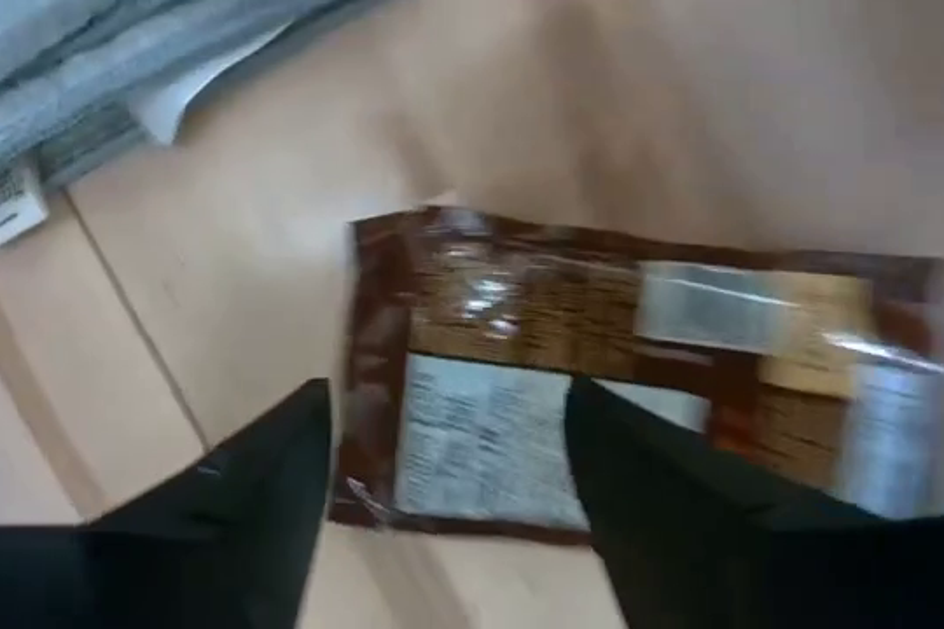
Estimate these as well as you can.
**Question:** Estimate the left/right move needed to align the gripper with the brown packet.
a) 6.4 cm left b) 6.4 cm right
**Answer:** b

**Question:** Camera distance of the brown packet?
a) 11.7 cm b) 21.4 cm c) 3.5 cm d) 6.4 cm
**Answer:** a

